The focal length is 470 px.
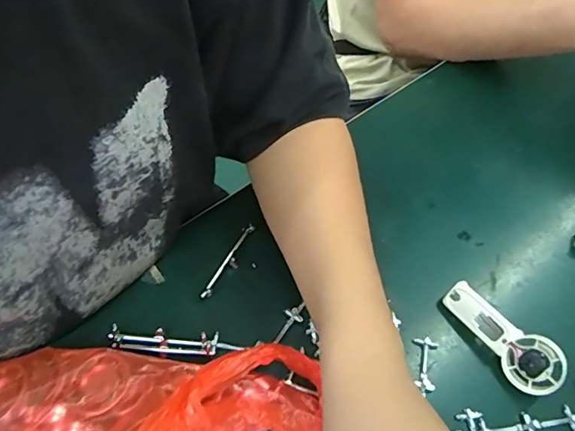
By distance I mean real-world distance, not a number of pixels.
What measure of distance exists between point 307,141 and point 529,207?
24.6cm

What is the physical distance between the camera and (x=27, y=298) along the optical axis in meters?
0.282

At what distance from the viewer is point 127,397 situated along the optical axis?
283 millimetres

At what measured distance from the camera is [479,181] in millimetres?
456

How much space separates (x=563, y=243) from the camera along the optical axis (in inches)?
16.67

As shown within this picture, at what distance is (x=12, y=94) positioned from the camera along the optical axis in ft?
0.655

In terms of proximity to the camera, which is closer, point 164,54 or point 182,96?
point 164,54

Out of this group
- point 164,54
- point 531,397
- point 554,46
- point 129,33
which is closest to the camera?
point 129,33

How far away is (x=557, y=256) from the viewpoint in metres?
0.417

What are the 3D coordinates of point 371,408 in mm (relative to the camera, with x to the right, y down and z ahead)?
(40, 92, 223)

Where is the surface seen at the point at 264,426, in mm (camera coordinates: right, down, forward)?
(-15, 132, 293)

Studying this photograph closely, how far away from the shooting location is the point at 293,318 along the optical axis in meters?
0.354

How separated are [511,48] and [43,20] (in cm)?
45.2

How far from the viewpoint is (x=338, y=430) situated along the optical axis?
22.7 cm

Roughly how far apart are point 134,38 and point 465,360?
32.3 centimetres

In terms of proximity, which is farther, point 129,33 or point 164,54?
point 164,54

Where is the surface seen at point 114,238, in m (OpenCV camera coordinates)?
(-0.119, 0.016, 0.318)

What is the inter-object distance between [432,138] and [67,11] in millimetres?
367

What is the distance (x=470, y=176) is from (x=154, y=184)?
30.7 centimetres

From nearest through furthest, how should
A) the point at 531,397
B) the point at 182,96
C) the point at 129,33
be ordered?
the point at 129,33
the point at 182,96
the point at 531,397

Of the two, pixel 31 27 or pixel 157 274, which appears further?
pixel 157 274

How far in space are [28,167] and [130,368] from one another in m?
0.139

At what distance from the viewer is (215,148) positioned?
1.138 feet
